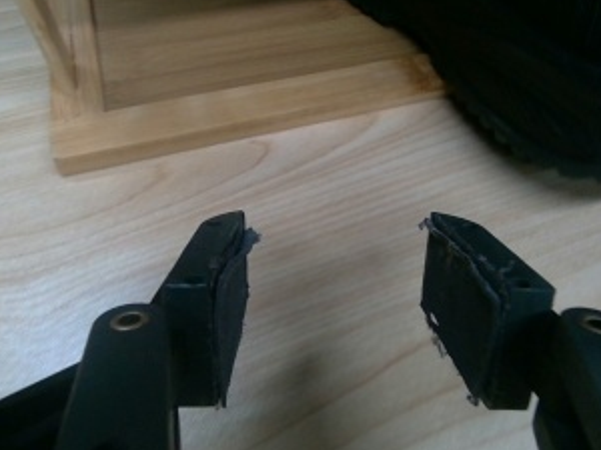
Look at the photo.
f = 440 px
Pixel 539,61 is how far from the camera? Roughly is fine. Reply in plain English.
Pixel 539,61 lies at roughly 15 cm from the camera.

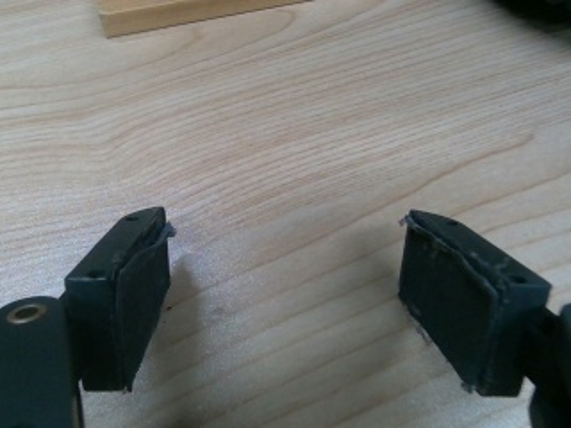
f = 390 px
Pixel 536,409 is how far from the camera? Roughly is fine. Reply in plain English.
Pixel 536,409 lies at roughly 7 cm from the camera.

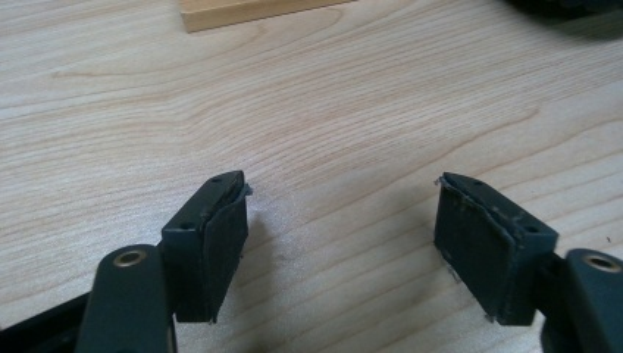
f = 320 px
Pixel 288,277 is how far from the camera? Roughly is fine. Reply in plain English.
Pixel 288,277 lies at roughly 10 cm from the camera.

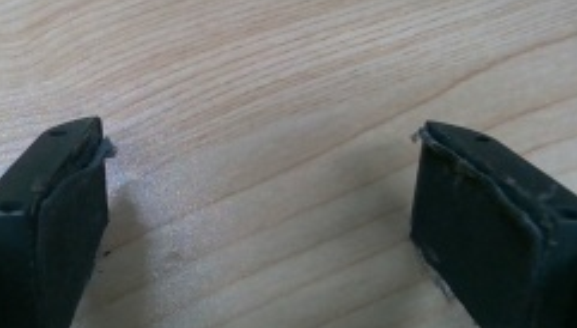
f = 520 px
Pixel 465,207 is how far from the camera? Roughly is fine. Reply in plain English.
Pixel 465,207 lies at roughly 8 cm from the camera.

